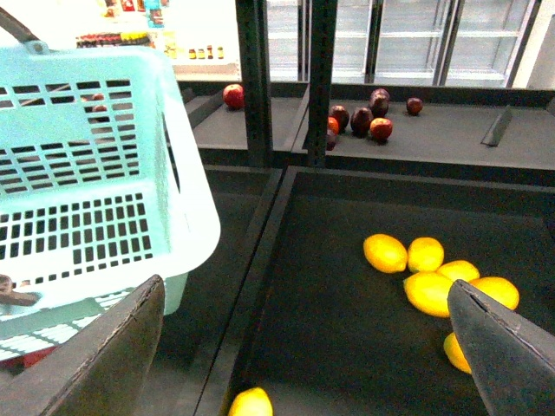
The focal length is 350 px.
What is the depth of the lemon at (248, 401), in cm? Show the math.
True size ≈ 4.7 cm
Endpoints: (233, 401), (270, 401)
Apparent size = 270 - 233 = 37 px
Distance from the camera = focal length * true size / apparent size = 350 * 4.7 / 37 = 44.5 cm
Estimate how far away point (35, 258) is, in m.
0.418
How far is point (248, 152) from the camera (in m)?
0.909
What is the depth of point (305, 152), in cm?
97.2
